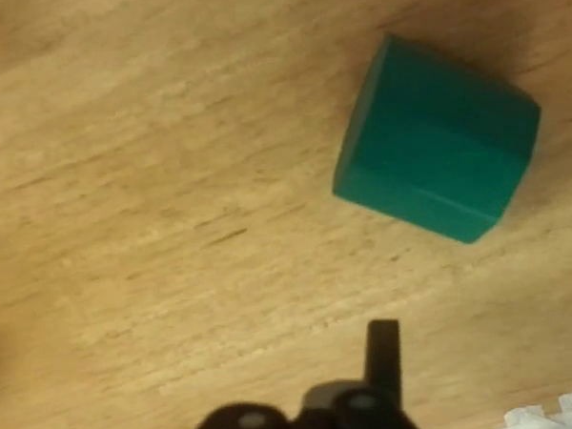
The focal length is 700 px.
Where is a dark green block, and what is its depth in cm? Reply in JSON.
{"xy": [442, 132], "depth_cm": 15.1}
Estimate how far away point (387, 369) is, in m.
0.139
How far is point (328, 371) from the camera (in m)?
0.222
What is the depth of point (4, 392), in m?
0.223
